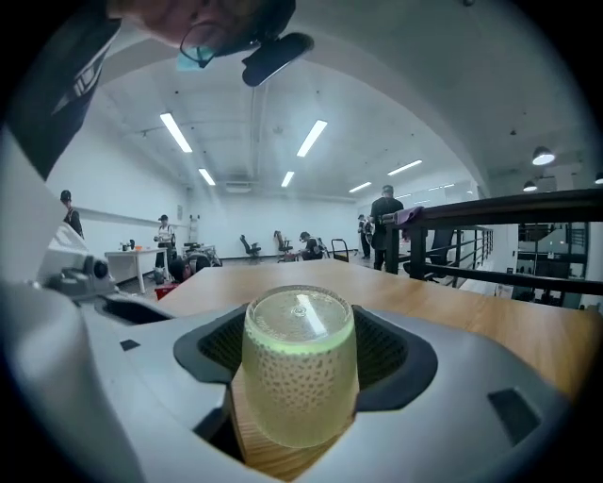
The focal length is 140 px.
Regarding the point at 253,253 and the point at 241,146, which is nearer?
the point at 241,146

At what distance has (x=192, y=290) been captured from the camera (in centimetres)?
42.0

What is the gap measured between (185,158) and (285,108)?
11.260ft

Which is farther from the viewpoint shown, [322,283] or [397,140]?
[397,140]

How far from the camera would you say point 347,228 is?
6702 millimetres

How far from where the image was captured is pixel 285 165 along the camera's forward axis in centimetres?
465.8

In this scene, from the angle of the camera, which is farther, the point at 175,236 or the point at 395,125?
the point at 175,236

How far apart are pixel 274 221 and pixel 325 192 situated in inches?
104.33

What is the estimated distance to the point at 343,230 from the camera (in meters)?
6.673

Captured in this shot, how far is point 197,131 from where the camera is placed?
2476 mm

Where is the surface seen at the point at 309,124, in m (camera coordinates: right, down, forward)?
(0.166, -2.774, 2.903)

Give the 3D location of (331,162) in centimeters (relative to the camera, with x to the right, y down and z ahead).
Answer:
(102.7, -276.0, 470.8)

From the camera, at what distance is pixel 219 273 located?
672 mm

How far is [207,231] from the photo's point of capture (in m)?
5.448

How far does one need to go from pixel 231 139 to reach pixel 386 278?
171.91 inches

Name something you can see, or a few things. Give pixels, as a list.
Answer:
- cup [299,368]

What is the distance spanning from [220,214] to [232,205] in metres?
0.633

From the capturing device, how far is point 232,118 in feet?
7.750
